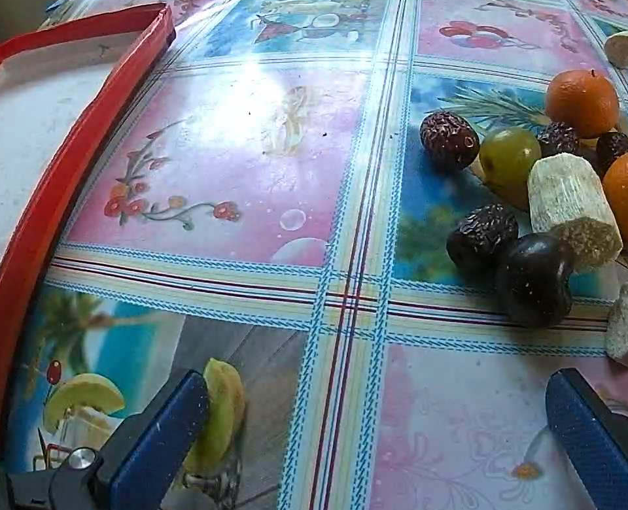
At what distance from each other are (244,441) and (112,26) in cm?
29.4

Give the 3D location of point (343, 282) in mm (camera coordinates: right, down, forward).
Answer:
(9, 9, 131)

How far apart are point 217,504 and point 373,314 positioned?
2.98 inches

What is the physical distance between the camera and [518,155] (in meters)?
0.132

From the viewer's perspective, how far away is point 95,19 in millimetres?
236

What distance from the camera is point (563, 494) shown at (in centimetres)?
8.3

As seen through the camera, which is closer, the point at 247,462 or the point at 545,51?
the point at 247,462

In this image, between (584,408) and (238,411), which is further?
(238,411)

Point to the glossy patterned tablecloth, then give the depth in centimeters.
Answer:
(251,153), 17.2 centimeters

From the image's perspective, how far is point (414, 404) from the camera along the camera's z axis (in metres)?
0.107

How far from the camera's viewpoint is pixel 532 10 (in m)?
0.238

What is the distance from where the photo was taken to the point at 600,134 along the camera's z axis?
0.455 ft

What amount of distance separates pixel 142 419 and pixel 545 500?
0.109 metres

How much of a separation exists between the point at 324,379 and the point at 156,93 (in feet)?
0.638

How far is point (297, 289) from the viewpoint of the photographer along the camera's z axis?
0.132 m

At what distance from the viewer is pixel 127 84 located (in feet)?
0.640

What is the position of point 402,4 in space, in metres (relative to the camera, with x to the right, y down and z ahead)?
(0.057, -0.182, 0.246)
